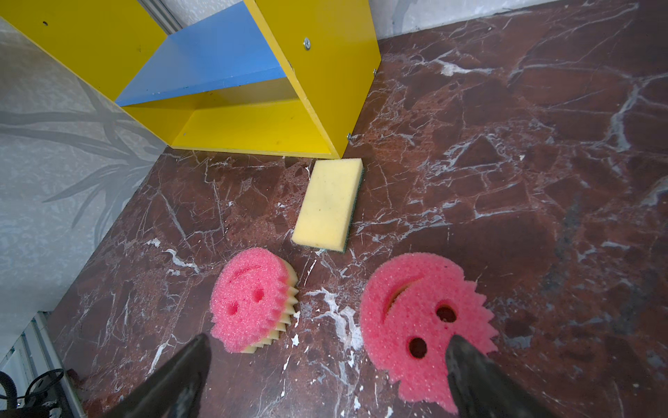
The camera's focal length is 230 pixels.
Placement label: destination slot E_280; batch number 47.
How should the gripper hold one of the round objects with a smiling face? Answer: Grasp it gently by opposite edges.
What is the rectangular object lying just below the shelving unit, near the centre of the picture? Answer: A rectangular sponge
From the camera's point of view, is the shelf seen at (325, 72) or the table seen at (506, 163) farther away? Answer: The shelf.
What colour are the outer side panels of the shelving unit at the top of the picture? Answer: The outer side panels are yellow.
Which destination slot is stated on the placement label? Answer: The stated destination slot is E_280.
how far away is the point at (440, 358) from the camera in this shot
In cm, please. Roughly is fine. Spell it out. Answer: Seventeen centimetres.
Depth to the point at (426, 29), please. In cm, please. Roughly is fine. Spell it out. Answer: Forty centimetres.
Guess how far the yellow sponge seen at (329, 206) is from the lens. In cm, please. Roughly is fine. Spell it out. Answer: Twenty-nine centimetres.
